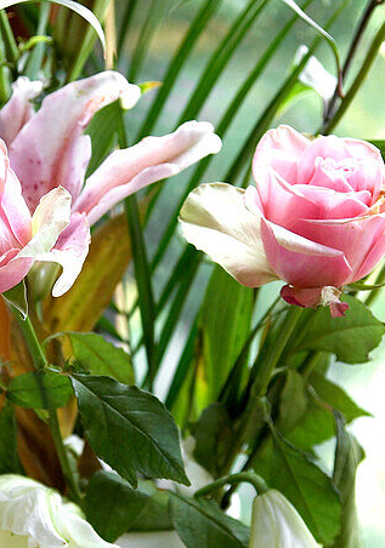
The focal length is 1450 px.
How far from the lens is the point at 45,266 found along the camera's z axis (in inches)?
24.9

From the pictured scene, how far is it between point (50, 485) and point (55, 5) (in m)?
0.23

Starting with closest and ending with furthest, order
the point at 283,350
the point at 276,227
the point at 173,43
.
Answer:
1. the point at 276,227
2. the point at 283,350
3. the point at 173,43

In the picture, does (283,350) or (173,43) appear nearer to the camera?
(283,350)

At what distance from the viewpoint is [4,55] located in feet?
2.21

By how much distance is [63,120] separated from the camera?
611mm

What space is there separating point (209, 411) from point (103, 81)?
17cm

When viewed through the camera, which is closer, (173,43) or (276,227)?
(276,227)

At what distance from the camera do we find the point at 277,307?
718 mm

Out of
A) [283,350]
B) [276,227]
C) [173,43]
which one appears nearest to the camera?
[276,227]

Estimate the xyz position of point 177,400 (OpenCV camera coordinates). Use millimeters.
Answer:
(-8, 69, 785)

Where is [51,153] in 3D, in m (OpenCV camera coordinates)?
(-0.06, -0.05, 0.61)

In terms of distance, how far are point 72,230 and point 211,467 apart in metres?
0.18

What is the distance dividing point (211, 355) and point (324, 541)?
0.38 ft

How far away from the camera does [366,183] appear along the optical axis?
0.56 m

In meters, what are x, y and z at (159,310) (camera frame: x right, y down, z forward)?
(-0.02, 0.02, 0.74)

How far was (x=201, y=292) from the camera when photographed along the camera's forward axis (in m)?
0.92

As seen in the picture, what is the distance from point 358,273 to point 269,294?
32cm

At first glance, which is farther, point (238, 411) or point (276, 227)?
point (238, 411)

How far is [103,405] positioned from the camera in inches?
23.9

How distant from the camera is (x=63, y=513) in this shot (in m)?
0.59

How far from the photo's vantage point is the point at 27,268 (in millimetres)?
550

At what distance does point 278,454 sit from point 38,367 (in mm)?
121
